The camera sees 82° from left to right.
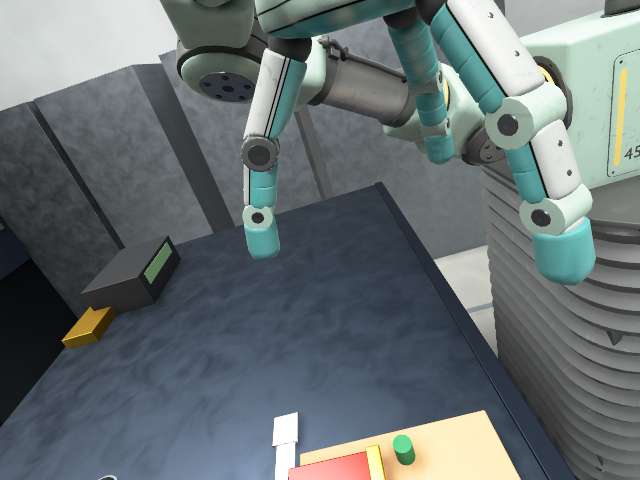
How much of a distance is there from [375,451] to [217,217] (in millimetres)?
1903

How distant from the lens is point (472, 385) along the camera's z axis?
0.488 m

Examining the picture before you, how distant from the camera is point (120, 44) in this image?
208.7 centimetres

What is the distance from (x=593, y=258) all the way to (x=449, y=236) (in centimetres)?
208.9

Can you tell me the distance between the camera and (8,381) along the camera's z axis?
173.3cm

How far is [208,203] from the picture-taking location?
2084 mm

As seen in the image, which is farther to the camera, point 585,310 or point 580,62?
point 585,310

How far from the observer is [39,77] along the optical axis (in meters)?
2.141

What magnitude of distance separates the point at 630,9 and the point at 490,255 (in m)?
0.502

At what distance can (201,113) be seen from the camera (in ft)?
5.733

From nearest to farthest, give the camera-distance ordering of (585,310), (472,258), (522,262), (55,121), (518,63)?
1. (518,63)
2. (585,310)
3. (522,262)
4. (55,121)
5. (472,258)

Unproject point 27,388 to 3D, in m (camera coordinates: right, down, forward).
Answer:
(-1.452, 0.737, 1.812)

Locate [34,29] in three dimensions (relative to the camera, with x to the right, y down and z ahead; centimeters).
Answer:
(-159.1, -117.3, 203.4)

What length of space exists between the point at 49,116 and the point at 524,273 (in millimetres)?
2059

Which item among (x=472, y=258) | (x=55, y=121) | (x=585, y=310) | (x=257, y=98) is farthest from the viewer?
(x=472, y=258)

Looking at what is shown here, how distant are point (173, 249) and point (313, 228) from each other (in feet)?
1.461

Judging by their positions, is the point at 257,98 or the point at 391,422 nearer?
the point at 257,98

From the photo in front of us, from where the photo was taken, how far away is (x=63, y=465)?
0.577 meters

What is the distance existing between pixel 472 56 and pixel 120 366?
857mm

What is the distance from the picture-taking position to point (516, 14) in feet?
6.942

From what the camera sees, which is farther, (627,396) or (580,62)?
(627,396)

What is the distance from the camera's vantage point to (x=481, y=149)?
495 mm

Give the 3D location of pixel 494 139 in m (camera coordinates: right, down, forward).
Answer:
(0.060, -0.035, 0.126)
